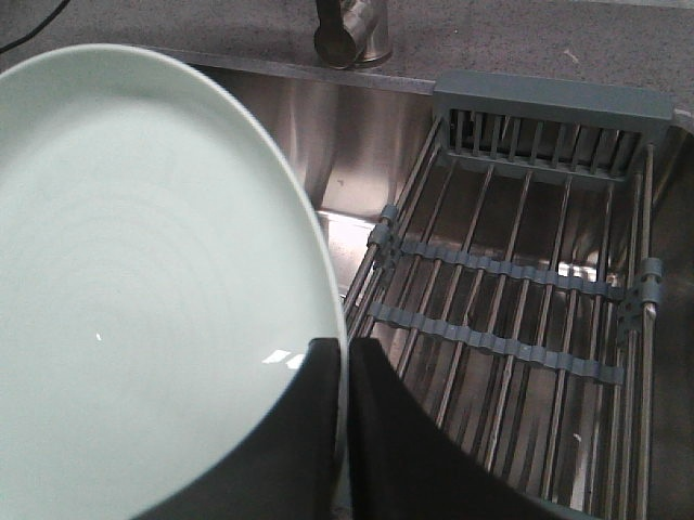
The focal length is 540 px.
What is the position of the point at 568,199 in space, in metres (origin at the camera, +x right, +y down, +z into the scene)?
(0.194, -0.038, 0.467)

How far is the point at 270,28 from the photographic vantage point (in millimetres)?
596

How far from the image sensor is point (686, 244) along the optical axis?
373mm

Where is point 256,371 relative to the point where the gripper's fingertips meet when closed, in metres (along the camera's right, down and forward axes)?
(-0.025, 0.006, 0.029)

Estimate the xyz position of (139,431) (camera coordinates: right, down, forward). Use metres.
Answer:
(-0.059, 0.054, 0.156)

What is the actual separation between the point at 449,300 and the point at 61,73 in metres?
0.312

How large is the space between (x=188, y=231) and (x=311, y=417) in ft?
0.308

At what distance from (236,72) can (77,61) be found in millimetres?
427

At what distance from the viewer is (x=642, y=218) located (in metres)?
0.398

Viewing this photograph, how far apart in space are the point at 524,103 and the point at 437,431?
0.429 m

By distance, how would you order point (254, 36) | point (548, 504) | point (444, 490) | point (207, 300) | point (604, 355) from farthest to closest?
point (254, 36) > point (604, 355) > point (548, 504) > point (207, 300) > point (444, 490)

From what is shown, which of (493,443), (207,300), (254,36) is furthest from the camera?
(254,36)

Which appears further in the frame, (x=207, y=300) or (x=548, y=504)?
(x=548, y=504)

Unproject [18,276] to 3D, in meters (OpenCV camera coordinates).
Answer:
(-0.109, 0.011, 0.180)

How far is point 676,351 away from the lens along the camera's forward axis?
0.326m

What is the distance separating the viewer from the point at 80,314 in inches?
6.73

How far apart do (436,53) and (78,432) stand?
1.541 ft

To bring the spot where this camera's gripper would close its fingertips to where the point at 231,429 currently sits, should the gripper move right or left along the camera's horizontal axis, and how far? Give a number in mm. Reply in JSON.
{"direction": "left", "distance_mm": 31}

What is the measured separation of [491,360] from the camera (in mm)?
391

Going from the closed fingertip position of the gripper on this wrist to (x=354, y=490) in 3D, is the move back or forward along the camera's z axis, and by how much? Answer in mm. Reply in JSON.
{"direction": "back", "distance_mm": 23}

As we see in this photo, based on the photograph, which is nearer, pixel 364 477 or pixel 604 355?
pixel 364 477

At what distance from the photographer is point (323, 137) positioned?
581 mm

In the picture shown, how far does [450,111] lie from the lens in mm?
491

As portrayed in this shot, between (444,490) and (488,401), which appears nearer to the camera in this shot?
(444,490)

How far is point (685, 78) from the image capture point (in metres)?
0.456

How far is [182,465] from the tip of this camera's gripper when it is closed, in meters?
0.062

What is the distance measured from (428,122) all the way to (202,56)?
257mm
